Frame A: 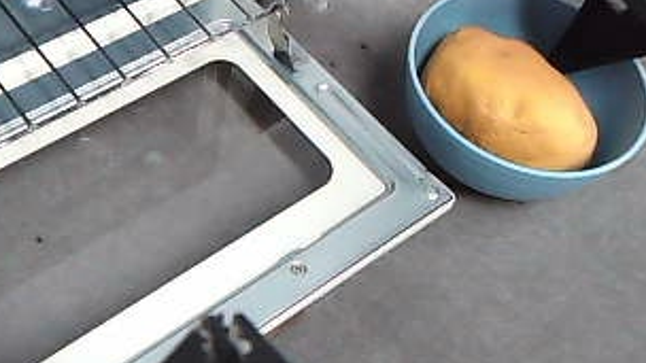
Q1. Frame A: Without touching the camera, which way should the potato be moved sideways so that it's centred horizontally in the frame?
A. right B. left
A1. B

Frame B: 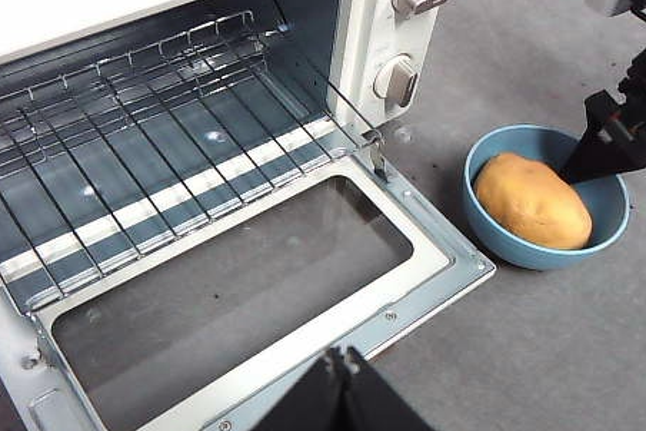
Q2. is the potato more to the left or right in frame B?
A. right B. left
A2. A

